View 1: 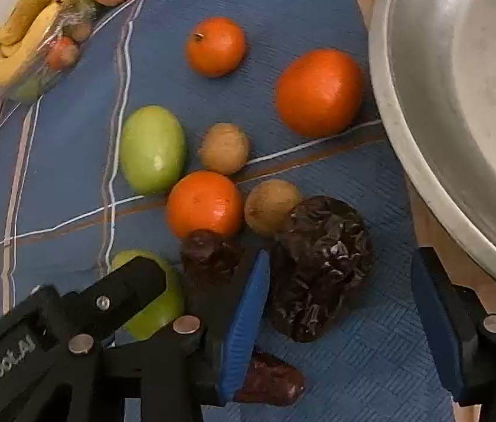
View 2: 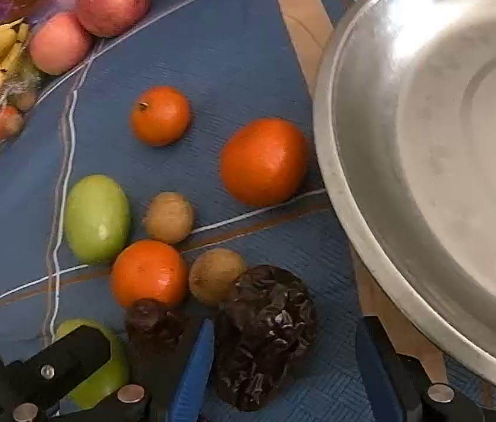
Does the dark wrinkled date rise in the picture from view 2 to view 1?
yes
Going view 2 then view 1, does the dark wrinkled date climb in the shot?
yes
